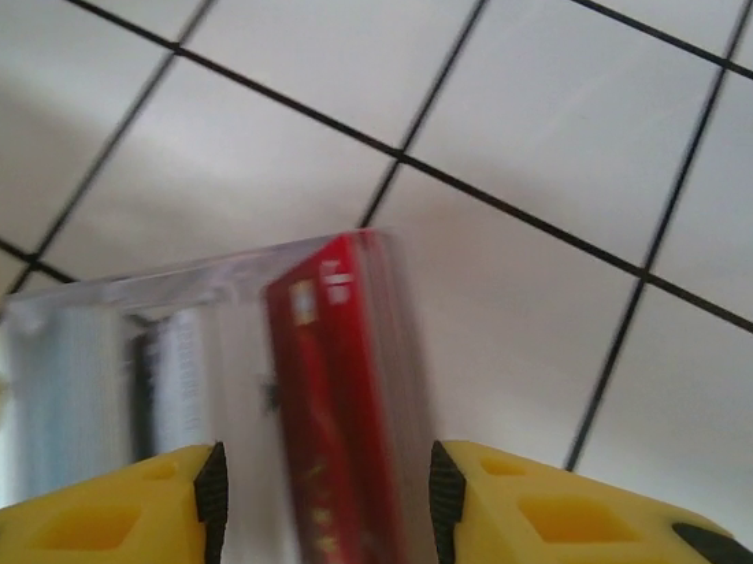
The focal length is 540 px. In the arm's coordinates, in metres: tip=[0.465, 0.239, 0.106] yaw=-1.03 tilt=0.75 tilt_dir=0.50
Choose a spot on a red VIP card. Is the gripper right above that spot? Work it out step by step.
Red VIP card: at (345, 503)
Spot straight below the gripper: (323, 464)
Gap right in the picture ≈ 0.004 m
Gap up in the picture ≈ -0.008 m
Picture right, in the arm's axes = (cos(yaw), sin(yaw)) = (cos(-1.03), sin(-1.03)) = (0.515, -0.857)
Picture up, in the arm's axes = (-sin(yaw), cos(yaw)) = (0.857, 0.515)
Move = gap right · picture right + gap up · picture up = 0.004 · (0.515, -0.857) + (-0.008) · (0.857, 0.515) = (-0.005, -0.008) m
Goal = tip + move = (0.465, 0.239) + (-0.005, -0.008) = (0.460, 0.231) m
Length of the move = √((-0.005)² + (-0.008)²) = 0.009 m
Lined up (within 0.02 m)? 0.009 < 0.02, so yes
